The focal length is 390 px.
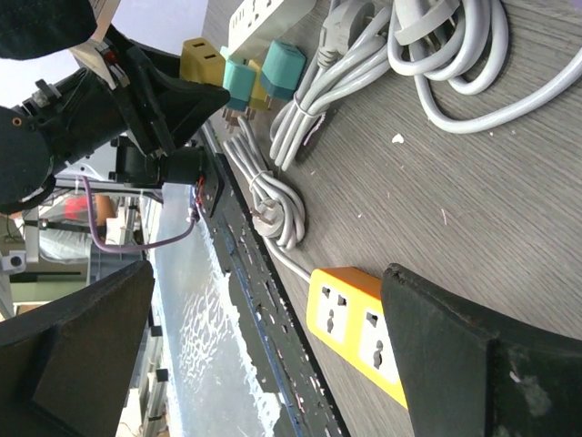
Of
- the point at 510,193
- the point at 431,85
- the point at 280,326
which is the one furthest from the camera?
the point at 280,326

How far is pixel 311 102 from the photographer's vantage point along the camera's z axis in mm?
298

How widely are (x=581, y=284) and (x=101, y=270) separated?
1.321m

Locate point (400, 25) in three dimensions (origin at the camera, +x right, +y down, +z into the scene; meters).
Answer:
(0.056, -0.100, 0.206)

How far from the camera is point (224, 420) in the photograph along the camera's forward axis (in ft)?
1.707

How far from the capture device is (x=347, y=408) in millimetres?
299

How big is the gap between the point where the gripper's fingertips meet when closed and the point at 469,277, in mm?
124

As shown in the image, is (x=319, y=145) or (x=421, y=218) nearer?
(x=421, y=218)

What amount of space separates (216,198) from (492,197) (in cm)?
43.8

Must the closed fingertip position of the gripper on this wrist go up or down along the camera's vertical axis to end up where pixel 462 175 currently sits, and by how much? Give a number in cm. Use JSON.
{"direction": "up", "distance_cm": 4.4}

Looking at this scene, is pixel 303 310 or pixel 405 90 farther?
pixel 303 310

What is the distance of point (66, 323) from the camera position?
0.086 m

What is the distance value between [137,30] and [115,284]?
2.610 ft

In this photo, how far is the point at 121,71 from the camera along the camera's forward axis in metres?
0.272

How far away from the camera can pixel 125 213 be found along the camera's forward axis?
4.980 ft

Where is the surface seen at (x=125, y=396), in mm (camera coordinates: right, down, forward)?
(-53, 57, 121)

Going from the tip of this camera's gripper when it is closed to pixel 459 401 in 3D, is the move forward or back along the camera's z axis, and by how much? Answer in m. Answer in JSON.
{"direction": "back", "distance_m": 0.061}

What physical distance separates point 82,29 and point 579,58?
22.1cm

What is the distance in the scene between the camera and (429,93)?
238 millimetres

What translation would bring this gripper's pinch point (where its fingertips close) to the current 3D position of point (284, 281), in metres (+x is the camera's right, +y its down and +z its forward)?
(0.003, 0.044, 0.252)

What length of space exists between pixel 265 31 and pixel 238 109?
8.5cm

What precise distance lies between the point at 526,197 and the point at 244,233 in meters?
0.353

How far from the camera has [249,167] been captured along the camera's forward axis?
41.9 centimetres

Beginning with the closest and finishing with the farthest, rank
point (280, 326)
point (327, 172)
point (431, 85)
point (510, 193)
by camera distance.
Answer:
point (510, 193), point (431, 85), point (327, 172), point (280, 326)

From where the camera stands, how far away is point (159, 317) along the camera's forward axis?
95.5 cm

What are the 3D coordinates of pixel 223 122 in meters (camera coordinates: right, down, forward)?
(-0.101, -0.142, 0.580)
